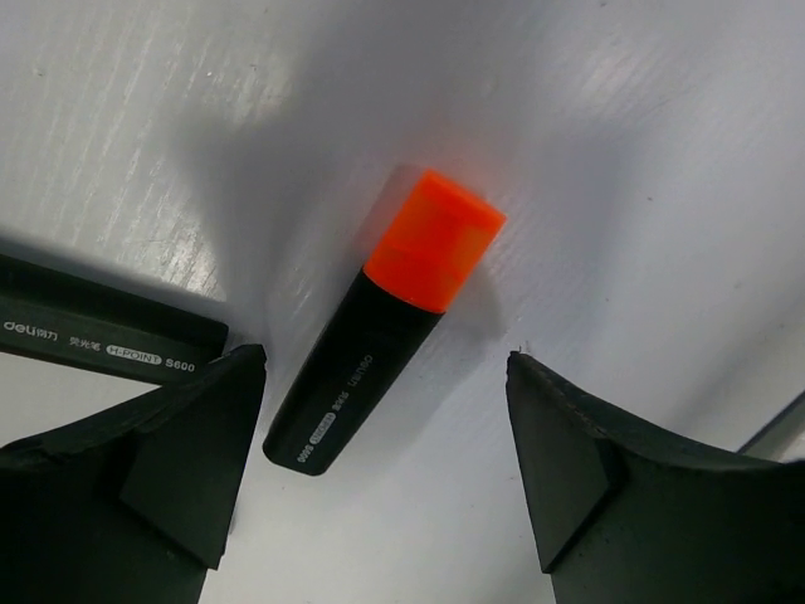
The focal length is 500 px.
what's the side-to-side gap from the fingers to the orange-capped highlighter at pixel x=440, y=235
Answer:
Seen from the wrist camera, the orange-capped highlighter is offset from the fingertips by 0.6 inches right.
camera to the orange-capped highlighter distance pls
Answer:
Measured from the camera, the orange-capped highlighter is 5.0 inches away.
